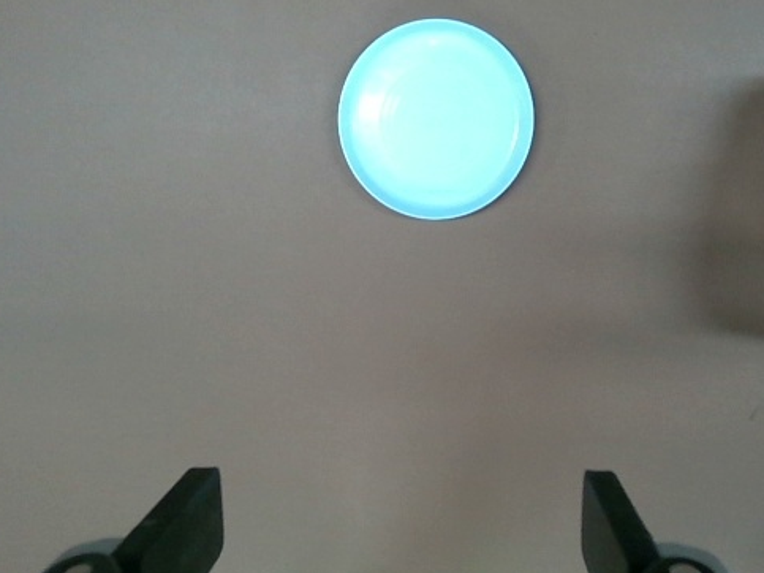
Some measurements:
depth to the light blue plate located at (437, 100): 58.0 centimeters
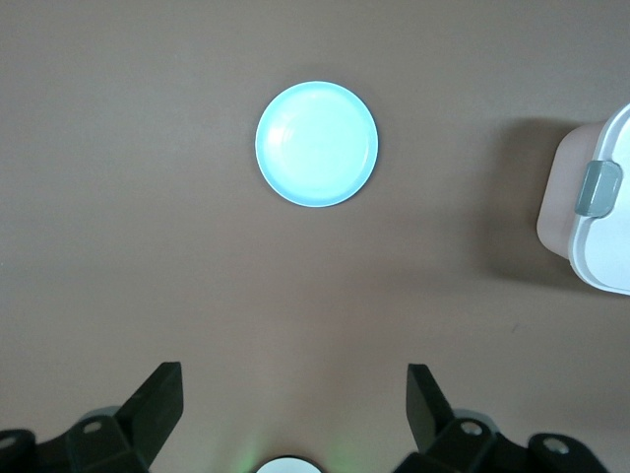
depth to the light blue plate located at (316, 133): 57.6 centimeters
